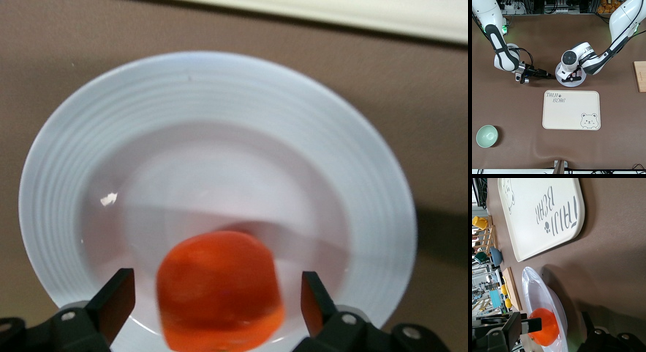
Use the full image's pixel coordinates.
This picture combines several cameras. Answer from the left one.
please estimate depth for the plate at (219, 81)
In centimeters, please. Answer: 12.3 centimeters
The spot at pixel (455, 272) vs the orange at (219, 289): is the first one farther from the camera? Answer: yes
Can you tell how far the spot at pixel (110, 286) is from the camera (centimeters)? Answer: 12.7 centimeters
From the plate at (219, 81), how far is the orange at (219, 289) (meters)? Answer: 0.096 meters
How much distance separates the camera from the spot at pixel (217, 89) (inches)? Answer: 4.9 inches
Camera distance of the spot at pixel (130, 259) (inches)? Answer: 7.2 inches
